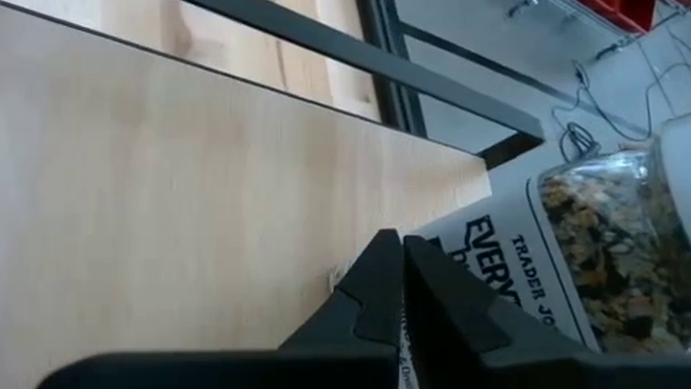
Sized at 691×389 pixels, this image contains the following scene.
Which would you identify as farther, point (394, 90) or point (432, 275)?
point (394, 90)

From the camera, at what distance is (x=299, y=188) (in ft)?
0.488

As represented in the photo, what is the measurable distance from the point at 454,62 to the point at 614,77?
191.9 cm

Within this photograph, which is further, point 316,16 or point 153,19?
point 316,16

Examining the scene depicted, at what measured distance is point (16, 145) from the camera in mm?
106

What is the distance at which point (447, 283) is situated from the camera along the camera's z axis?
7.8 centimetres

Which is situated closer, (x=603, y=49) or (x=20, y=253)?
(x=20, y=253)

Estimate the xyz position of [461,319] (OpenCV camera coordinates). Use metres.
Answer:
(0.017, 0.018, 0.067)

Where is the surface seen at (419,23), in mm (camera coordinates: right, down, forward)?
(331, -760, 2010)

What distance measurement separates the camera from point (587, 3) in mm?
2662

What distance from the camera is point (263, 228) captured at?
0.445 feet

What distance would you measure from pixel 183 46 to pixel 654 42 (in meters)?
4.696

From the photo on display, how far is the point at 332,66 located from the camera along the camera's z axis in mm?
404

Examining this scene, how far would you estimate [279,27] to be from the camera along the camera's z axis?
12.1cm

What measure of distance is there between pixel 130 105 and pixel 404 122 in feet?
1.004

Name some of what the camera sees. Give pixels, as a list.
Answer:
- white-lidded jar (643, 228)

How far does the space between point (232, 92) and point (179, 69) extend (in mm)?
17

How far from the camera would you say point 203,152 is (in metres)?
0.133
